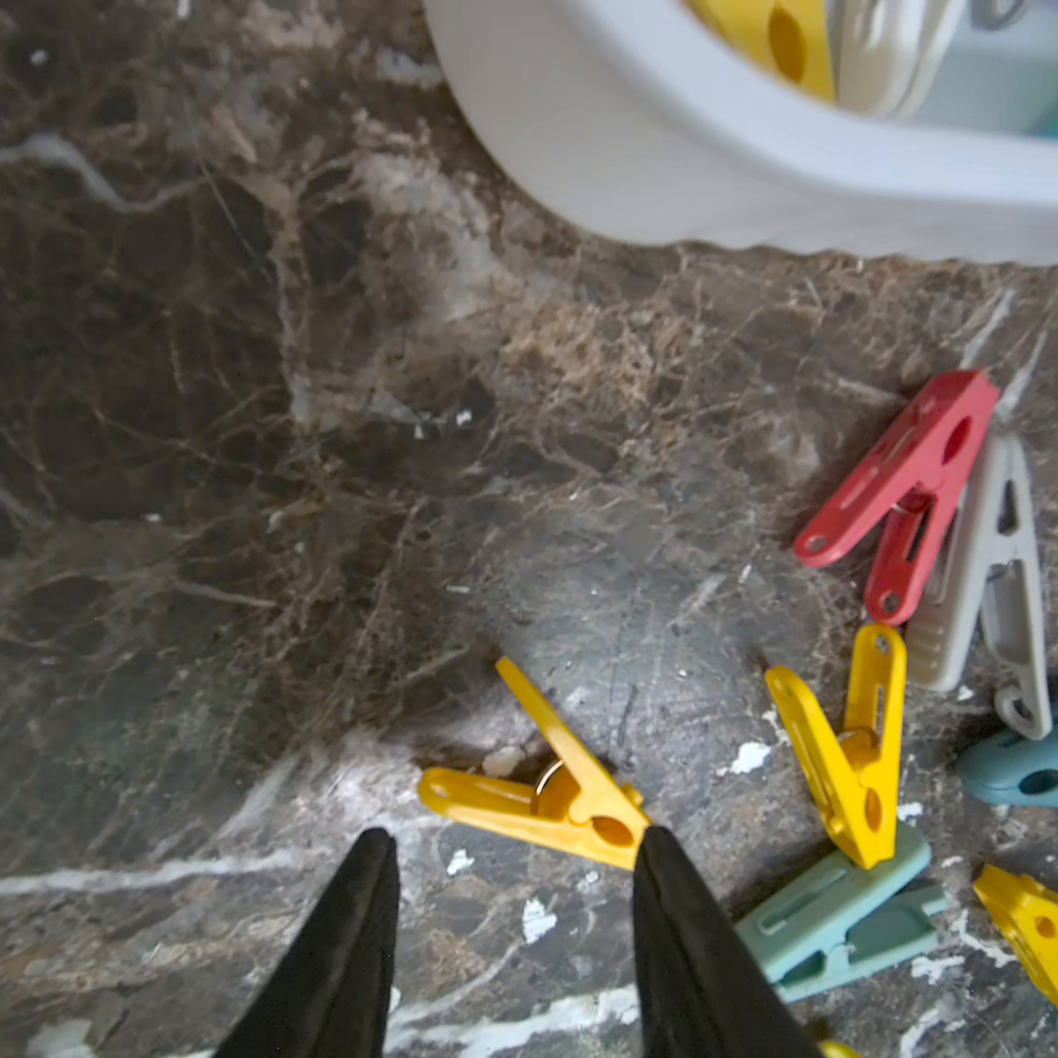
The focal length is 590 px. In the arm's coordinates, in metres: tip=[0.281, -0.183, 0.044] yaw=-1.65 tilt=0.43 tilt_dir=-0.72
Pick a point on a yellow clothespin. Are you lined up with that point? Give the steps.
Yellow clothespin: at (577, 813)
Spot straight below the gripper: (476, 769)
Error right in the image ≈ 0.020 m
Error up in the image ≈ -0.008 m
Image right, in the arm's axes = (cos(yaw), sin(yaw)) = (cos(-1.65), sin(-1.65)) = (-0.079, -0.997)
Image up, in the arm's axes = (-sin(yaw), cos(yaw)) = (0.997, -0.079)
Move = error right × image right + error up × image up = 0.020 × (-0.079, -0.997) + (-0.008) × (0.997, -0.079) = (-0.010, -0.019) m
New position = tip + move = (0.281, -0.183) + (-0.010, -0.019) = (0.271, -0.202) m
Distance to move = √((-0.010)² + (-0.019)²) = 0.021 m
Lined up (within 0.02 m)? 0.021 ≥ 0.02, so no
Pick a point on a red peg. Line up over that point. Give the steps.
Red peg: at (905, 479)
Spot straight below the gripper: (476, 769)
Error right in the image ≈ 0.095 m
Error up in the image ≈ 0.055 m
Image right, in the arm's axes = (cos(yaw), sin(yaw)) = (cos(-1.65), sin(-1.65)) = (-0.079, -0.997)
Image up, in the arm's axes = (-sin(yaw), cos(yaw)) = (0.997, -0.079)
Move = error right × image right + error up × image up = 0.095 × (-0.079, -0.997) + 0.055 × (0.997, -0.079) = (0.047, -0.099) m
New position = tip + move = (0.281, -0.183) + (0.047, -0.099) = (0.328, -0.282) m
Distance to move = √(0.047² + (-0.099)²) = 0.110 m
Lined up before the move (within 0.02 m)? 0.110 ≥ 0.02, so no
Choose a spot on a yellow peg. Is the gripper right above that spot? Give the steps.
Yellow peg: at (847, 762)
Spot straight below the gripper: (476, 769)
Error right in the image ≈ 0.087 m
Error up in the image ≈ -0.007 m
Image right, in the arm's axes = (cos(yaw), sin(yaw)) = (cos(-1.65), sin(-1.65)) = (-0.079, -0.997)
Image up, in the arm's axes = (-sin(yaw), cos(yaw)) = (0.997, -0.079)
Move = error right × image right + error up × image up = 0.087 × (-0.079, -0.997) + (-0.007) × (0.997, -0.079) = (-0.014, -0.086) m
New position = tip + move = (0.281, -0.183) + (-0.014, -0.086) = (0.267, -0.269) m
Distance to move = √((-0.014)² + (-0.086)²) = 0.087 m
Lined up (within 0.02 m)? 0.087 ≥ 0.02, so no
